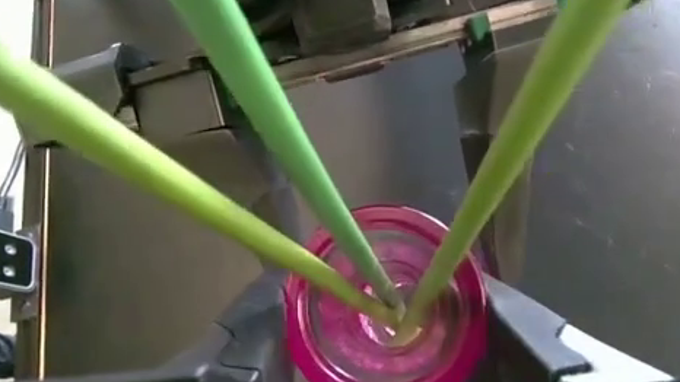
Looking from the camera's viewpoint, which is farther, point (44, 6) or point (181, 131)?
point (44, 6)

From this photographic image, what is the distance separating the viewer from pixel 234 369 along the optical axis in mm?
60

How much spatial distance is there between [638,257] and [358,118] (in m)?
0.224

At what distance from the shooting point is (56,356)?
361 mm

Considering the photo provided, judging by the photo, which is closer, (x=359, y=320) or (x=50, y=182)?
(x=359, y=320)

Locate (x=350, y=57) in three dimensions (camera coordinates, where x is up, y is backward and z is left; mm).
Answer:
(39, -140, -3)

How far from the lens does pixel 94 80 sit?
12.3 centimetres

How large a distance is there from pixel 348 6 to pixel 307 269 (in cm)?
7.0

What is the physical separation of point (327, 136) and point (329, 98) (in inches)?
1.43

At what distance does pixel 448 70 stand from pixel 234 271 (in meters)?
0.234

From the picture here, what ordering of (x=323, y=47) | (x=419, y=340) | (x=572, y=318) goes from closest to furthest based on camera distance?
(x=419, y=340)
(x=323, y=47)
(x=572, y=318)

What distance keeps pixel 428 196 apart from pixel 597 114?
14.0cm

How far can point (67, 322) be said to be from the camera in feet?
1.211

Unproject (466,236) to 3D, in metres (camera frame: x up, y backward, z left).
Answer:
(-0.007, -0.072, -0.019)

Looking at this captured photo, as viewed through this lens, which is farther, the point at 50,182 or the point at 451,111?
the point at 50,182

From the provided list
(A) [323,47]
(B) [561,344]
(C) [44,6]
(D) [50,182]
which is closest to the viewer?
(B) [561,344]

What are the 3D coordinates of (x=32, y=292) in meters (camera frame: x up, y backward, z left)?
(-0.081, -0.377, 0.246)

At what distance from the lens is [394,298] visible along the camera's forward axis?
0.297 feet

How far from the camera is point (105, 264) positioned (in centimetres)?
38.2

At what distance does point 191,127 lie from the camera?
0.126 meters

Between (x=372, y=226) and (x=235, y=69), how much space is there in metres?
0.056

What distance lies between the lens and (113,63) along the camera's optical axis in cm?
12.3

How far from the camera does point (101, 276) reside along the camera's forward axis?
1.243 feet
